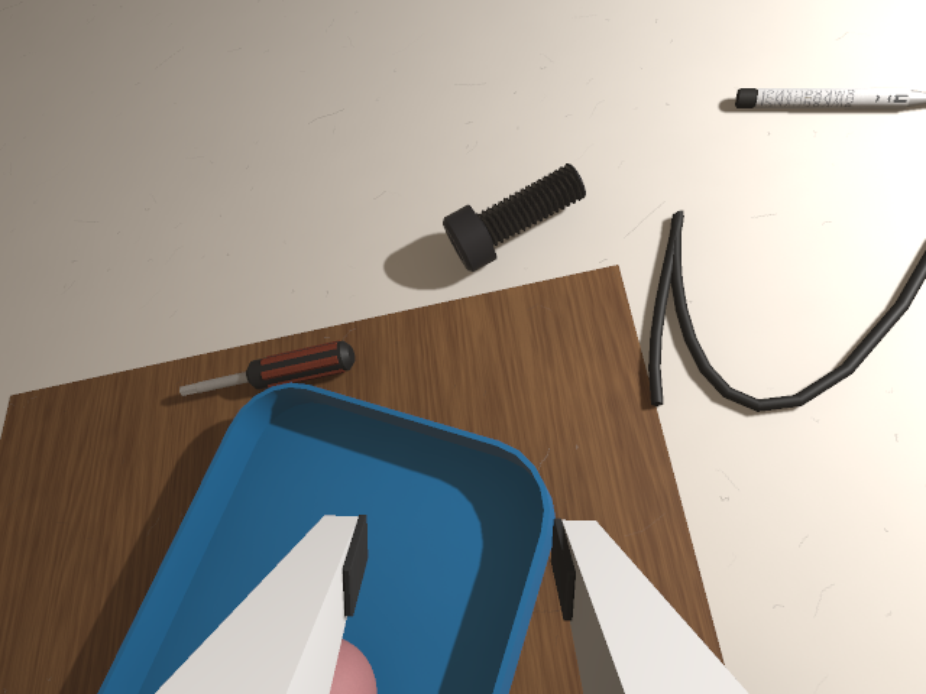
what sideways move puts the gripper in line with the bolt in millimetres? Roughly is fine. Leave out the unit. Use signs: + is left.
-23

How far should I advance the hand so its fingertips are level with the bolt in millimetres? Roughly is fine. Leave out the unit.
193

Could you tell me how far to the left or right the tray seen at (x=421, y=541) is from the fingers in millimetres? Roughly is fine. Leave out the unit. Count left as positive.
18

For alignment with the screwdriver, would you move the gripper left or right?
left

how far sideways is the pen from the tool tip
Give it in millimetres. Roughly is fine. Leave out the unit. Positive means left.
-181

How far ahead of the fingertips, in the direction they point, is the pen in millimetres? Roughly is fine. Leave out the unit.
214

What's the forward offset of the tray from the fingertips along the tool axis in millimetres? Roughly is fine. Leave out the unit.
119

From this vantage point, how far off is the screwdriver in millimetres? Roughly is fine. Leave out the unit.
306

